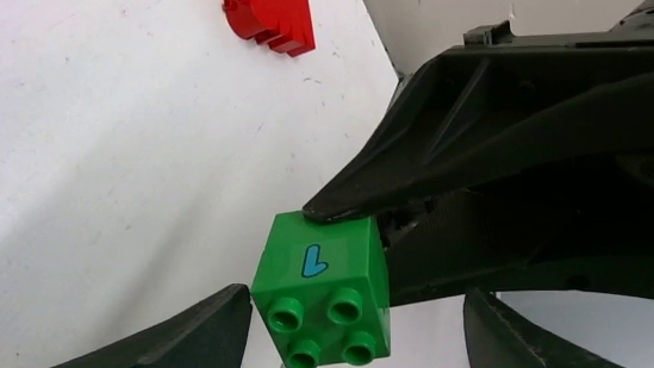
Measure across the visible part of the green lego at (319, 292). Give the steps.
Actual size ~ 4.0 cm
Endpoints: (318, 225), (321, 365)
Apparent size = sqrt((321 - 318)**2 + (365 - 225)**2) = 140 px
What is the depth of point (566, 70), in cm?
13.8
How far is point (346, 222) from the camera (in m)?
0.140
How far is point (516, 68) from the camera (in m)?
0.147
